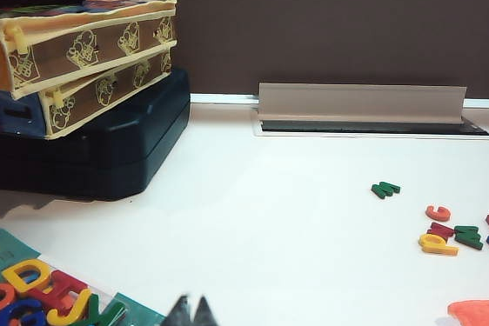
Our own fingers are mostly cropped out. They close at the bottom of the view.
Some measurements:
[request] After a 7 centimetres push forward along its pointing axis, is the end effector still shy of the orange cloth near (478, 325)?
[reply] Yes
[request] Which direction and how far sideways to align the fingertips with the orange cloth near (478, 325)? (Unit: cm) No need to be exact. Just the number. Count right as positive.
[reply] +18
